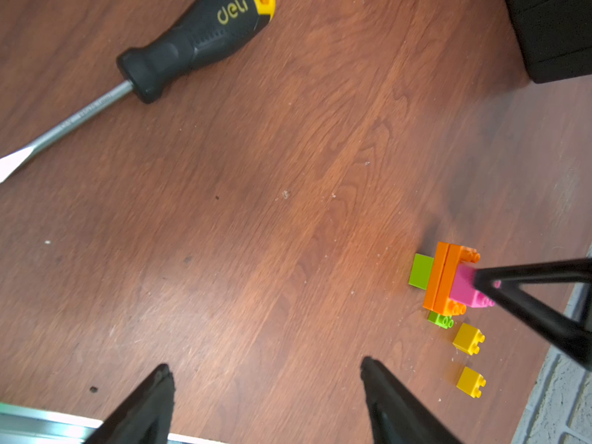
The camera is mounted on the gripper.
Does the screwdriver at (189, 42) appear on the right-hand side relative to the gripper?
no
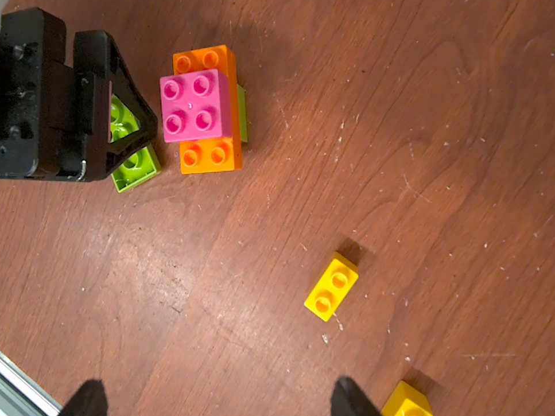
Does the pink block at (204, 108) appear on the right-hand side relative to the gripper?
no
